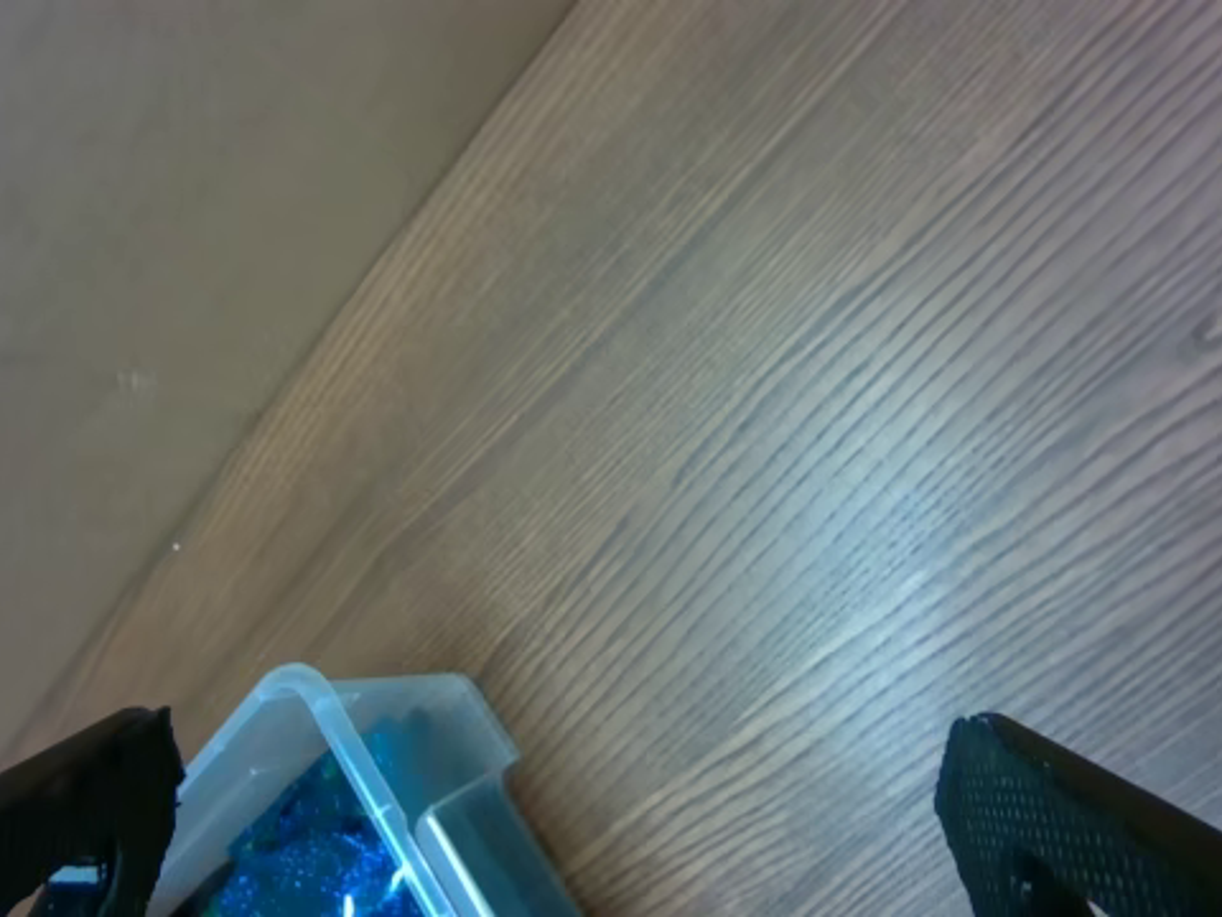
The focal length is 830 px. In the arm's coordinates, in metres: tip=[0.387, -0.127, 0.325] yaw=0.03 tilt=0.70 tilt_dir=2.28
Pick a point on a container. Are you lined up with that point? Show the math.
Container: pixel (467, 852)
Where the gripper would land if lowered straight down: (894, 591)
Error right in the picture ≈ -0.186 m
Error up in the picture ≈ -0.125 m
Picture right, in the arm's axes = (cos(yaw), sin(yaw)) = (cos(0.03), sin(0.03)) = (1.000, 0.030)
Picture up, in the arm's axes = (-sin(yaw), cos(yaw)) = (-0.030, 1.000)
Move = error right × picture right + error up × picture up = -0.186 × (1.000, 0.030) + (-0.125) × (-0.030, 1.000) = (-0.182, -0.131) m
New position = tip + move = (0.387, -0.127) + (-0.182, -0.131) = (0.205, -0.258) m
Distance to move = √((-0.182)² + (-0.131)²) = 0.224 m
Lined up (within 0.02 m)? 0.224 ≥ 0.02, so no
